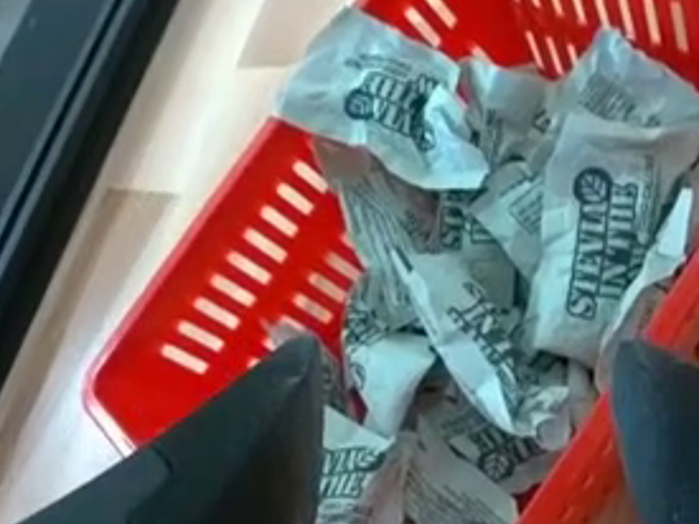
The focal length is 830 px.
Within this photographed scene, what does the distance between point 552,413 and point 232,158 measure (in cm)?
16.5

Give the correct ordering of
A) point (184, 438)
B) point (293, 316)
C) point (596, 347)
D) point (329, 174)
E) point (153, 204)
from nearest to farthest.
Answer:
point (184, 438), point (596, 347), point (329, 174), point (293, 316), point (153, 204)

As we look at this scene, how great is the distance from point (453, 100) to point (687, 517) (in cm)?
11.5

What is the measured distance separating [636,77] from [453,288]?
60mm

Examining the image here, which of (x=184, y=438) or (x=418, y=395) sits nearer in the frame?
(x=184, y=438)

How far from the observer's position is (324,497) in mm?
178

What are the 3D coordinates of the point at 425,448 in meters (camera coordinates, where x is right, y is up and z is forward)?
(0.017, -0.042, 0.187)

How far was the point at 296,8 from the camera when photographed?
310 millimetres

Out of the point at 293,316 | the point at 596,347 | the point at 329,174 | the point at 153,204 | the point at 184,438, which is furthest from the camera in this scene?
the point at 153,204

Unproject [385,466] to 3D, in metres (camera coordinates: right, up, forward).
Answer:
(0.008, -0.044, 0.178)

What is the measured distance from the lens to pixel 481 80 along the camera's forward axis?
184 mm

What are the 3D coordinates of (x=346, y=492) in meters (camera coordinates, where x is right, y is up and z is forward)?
(0.000, -0.049, 0.176)

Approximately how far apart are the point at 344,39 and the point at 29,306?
0.182 metres

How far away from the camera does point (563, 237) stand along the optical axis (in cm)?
17.3

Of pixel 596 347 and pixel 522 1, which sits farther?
pixel 522 1

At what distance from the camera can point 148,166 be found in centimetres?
31.8

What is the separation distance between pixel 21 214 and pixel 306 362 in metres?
0.254

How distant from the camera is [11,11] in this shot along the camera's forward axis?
2.312 metres

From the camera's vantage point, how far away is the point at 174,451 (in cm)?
7.5

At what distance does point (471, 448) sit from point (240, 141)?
0.154m

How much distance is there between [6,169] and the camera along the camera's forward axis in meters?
1.988

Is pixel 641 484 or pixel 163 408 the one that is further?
pixel 163 408

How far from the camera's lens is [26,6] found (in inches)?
89.73
